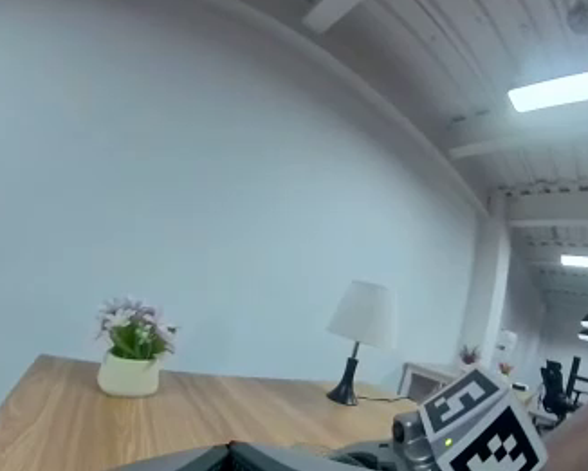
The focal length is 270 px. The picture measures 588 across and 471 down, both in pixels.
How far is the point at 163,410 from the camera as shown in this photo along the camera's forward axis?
1.325ft

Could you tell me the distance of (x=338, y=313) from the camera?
79.4 centimetres

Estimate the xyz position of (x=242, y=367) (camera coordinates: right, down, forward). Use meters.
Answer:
(-0.265, 0.713, 1.342)

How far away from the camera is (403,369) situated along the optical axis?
7.216 ft

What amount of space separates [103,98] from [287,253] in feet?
4.001

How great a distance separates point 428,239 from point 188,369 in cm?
220.1

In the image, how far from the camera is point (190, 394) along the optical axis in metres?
0.516

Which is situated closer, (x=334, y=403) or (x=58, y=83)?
(x=334, y=403)

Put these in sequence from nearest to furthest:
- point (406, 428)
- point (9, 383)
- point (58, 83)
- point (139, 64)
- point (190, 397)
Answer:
point (406, 428)
point (190, 397)
point (9, 383)
point (58, 83)
point (139, 64)

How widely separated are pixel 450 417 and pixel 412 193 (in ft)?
7.660

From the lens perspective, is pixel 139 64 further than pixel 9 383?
Yes

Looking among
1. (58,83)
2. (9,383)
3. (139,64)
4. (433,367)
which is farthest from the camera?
(433,367)

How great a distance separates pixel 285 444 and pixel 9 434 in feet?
1.495

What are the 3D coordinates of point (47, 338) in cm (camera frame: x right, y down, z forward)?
(-105.4, 40.1, 81.6)

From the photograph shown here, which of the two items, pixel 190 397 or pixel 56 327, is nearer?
pixel 190 397

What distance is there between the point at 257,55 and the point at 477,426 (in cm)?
184.5

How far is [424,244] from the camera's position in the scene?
236.4cm

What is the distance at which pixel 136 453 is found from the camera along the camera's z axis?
0.256 metres

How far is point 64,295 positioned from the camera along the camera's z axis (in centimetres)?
88.6

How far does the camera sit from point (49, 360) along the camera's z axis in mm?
427

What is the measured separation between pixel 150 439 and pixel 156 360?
196 millimetres

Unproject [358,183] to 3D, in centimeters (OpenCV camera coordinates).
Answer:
(43.1, -35.6, 189.9)

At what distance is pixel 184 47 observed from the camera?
1.283m
